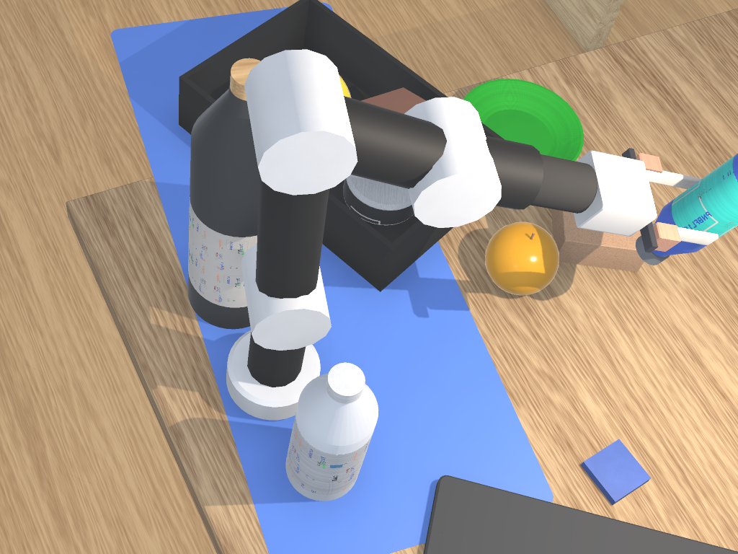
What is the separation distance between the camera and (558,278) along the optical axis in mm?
1155

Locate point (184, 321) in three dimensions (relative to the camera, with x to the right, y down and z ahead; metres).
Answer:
(-0.181, 0.043, 1.057)

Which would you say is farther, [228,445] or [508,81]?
[508,81]

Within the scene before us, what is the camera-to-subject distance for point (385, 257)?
41.93 inches

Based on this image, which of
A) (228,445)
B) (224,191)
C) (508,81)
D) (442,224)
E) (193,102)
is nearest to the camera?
(442,224)

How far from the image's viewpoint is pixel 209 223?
928 mm

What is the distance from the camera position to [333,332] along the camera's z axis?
3.526 ft

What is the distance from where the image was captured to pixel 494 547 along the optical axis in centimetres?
96.2

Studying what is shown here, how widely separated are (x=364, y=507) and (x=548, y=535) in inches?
6.65

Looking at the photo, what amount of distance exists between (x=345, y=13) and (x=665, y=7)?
2.513 feet

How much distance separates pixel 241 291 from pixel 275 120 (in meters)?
0.338

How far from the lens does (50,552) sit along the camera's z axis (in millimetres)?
1611

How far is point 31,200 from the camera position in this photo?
6.413 feet

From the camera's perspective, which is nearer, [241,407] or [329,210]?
[241,407]

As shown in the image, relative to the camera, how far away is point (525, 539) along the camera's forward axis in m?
0.971

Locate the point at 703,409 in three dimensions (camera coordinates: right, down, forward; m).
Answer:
(0.338, 0.134, 1.090)

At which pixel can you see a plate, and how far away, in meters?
(529,116), 1.276 meters

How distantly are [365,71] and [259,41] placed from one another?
0.126 m
